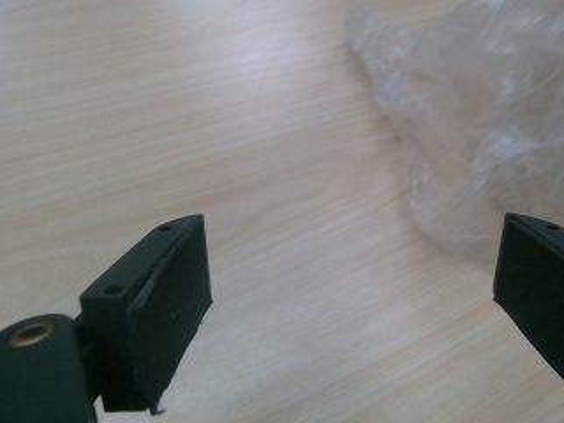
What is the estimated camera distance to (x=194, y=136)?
9.64 inches

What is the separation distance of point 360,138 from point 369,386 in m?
0.15

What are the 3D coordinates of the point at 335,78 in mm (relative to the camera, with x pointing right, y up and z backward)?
(41, 100, -283)

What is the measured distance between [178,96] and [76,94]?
65mm

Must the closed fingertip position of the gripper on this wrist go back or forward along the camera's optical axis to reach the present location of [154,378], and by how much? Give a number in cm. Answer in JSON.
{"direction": "back", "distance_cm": 4.0}

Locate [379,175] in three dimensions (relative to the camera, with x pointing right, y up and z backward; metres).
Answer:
(0.061, 0.022, -0.233)

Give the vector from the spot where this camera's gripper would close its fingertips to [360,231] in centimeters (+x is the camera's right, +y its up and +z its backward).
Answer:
(2.4, -0.5, -9.8)

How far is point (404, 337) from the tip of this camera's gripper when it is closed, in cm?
9.4

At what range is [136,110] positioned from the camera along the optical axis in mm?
256

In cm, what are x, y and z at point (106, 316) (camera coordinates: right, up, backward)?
(-2.9, -1.7, -6.5)

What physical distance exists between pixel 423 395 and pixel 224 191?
14.5cm

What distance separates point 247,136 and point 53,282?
132mm

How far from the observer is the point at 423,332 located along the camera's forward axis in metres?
0.18

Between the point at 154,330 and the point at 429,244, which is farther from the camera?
the point at 429,244

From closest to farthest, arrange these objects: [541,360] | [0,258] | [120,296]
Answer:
1. [120,296]
2. [541,360]
3. [0,258]

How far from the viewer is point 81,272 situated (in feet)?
0.63

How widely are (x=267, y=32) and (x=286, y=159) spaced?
5.38 inches

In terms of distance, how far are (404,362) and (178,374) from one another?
0.330ft

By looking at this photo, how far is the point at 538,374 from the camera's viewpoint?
0.552 ft

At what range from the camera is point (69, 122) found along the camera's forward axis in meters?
0.25

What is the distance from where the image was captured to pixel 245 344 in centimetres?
17.5

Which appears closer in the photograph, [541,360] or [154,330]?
[154,330]

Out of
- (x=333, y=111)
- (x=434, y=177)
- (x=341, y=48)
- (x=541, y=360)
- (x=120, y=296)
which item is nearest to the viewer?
(x=120, y=296)

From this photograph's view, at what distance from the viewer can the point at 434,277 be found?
195 millimetres

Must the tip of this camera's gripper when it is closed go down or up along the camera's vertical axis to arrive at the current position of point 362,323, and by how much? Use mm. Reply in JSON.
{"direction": "down", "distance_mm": 47}

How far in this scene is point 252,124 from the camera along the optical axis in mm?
253

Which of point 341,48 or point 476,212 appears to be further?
point 341,48
